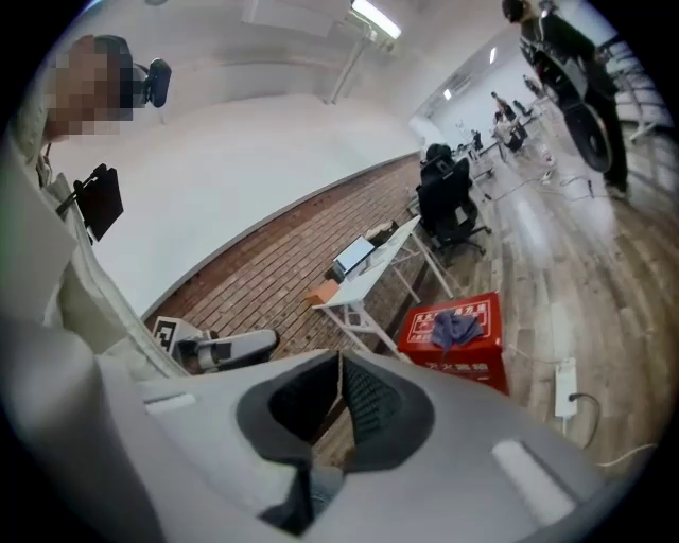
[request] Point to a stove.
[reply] stove not found
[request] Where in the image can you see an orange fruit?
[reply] not in frame
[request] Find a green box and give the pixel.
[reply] can't see any green box
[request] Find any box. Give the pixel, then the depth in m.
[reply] (472, 360), 0.36 m
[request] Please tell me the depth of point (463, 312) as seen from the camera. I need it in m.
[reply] 0.44
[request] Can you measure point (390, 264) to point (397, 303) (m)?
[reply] 0.42
